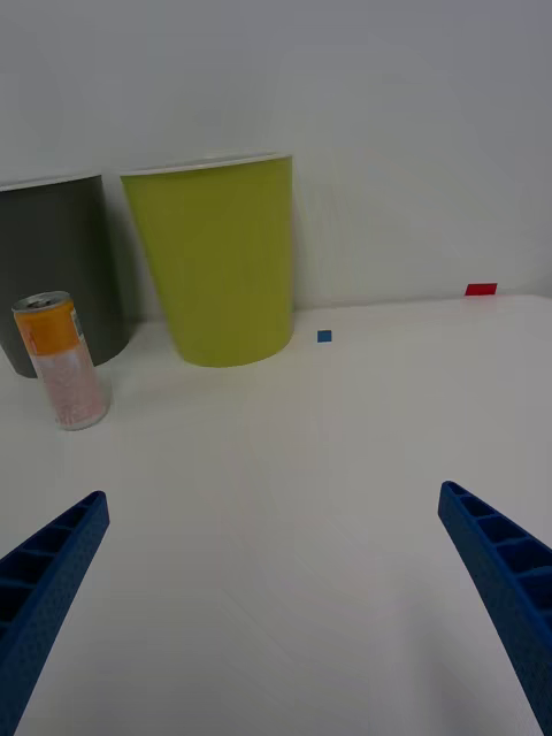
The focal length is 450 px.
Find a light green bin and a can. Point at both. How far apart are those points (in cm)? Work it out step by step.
Light green bin: pixel (216, 260), depth ≈ 48.0 cm
Can: pixel (61, 359), depth ≈ 42.5 cm
Gap across the image ≈ 17.6 cm
Depth gap = 48.0 - 42.5 = 5.5 cm
Straight-line distance = √(gap across the image² + depth gap²) = √(17.6² + 5.5²) = 18.4 cm
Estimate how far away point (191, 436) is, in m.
0.435
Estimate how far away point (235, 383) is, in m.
0.518
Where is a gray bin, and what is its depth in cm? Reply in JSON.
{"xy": [56, 269], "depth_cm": 51.3}
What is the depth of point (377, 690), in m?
0.226
